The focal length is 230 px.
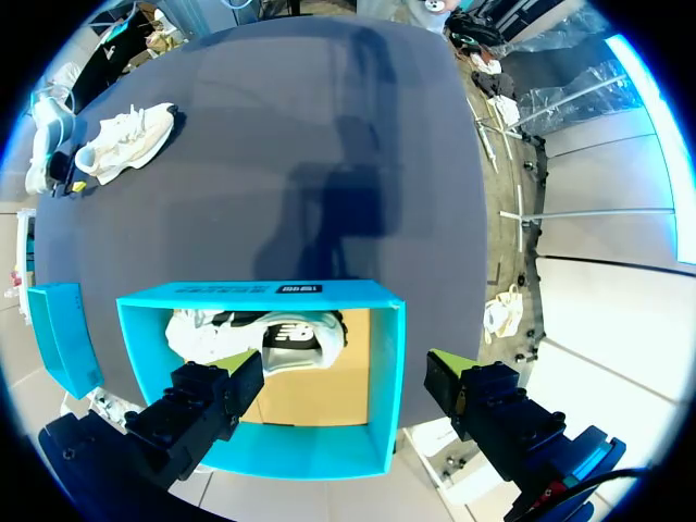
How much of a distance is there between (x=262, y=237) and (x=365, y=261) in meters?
0.167

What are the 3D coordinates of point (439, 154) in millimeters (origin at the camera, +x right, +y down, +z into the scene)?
(171, -203, 360)

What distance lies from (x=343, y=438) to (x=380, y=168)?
48.8cm

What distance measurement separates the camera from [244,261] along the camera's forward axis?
0.341 meters

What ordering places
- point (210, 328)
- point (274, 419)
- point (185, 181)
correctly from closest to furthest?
point (210, 328)
point (185, 181)
point (274, 419)

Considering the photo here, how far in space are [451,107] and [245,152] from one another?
0.413 meters

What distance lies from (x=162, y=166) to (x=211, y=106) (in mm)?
151

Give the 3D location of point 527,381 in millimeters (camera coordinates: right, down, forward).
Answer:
(1648, 1045, 1399)

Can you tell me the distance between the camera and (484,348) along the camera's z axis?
1287 mm

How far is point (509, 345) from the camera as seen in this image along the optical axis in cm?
132.1

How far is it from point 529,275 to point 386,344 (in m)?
1.636

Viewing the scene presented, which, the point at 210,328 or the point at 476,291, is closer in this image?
the point at 210,328

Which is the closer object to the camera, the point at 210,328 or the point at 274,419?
the point at 210,328

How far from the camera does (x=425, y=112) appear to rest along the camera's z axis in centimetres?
35.1

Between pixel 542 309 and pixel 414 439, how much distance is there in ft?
4.648

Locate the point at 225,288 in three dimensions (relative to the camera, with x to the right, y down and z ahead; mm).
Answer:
(-165, 31, 282)

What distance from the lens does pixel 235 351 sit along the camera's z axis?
251 millimetres

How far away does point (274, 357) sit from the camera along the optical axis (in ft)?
0.946

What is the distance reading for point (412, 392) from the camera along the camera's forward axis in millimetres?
393

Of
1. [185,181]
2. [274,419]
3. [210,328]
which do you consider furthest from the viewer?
[274,419]

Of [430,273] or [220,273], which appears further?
[430,273]

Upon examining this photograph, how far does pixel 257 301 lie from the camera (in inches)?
8.71

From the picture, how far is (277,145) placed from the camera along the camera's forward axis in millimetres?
331
